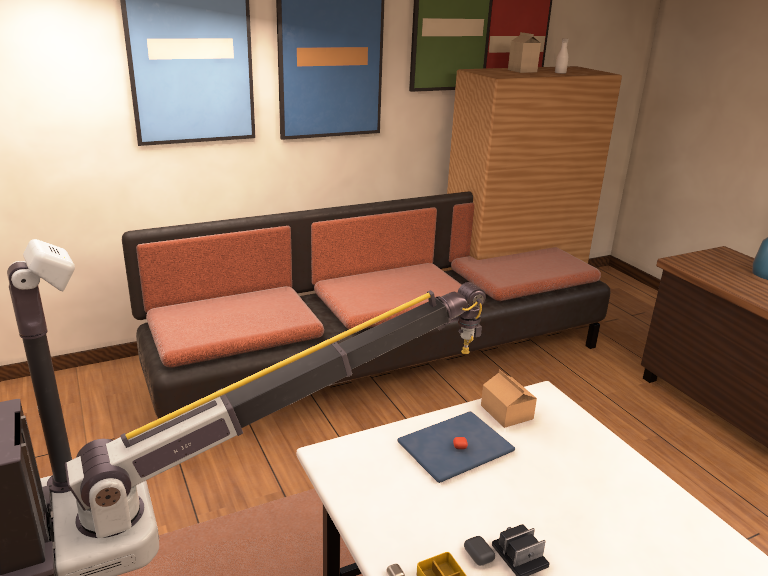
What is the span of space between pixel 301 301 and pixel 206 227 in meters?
0.63

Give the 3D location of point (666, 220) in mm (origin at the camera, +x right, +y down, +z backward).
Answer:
(2143, -512, -5030)

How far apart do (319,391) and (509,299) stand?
123.5cm

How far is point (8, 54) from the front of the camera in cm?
316.3

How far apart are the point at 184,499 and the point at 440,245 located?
2.12 m

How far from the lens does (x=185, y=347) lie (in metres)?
3.12

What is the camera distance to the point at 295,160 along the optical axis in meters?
4.02

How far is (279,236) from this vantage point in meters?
3.63

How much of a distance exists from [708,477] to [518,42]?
264.1cm

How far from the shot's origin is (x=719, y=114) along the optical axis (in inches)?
176.87

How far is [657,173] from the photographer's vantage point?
16.521 feet

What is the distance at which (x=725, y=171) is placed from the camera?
4.52 meters

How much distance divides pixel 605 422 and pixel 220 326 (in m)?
2.12

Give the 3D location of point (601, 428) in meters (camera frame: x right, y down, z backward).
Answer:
(0.767, 0.496, -2.339)

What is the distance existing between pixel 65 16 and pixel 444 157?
2371 mm

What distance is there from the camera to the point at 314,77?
3834mm

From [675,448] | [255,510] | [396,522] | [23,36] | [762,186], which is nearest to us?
[396,522]

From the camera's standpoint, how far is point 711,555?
72.20 inches

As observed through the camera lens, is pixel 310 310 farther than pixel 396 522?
Yes

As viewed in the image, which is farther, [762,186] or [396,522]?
[762,186]

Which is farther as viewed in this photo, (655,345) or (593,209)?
(593,209)

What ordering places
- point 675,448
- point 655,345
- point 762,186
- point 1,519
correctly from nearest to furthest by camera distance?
point 1,519 < point 675,448 < point 655,345 < point 762,186

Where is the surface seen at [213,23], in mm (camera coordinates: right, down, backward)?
(-895, -1388, -3479)
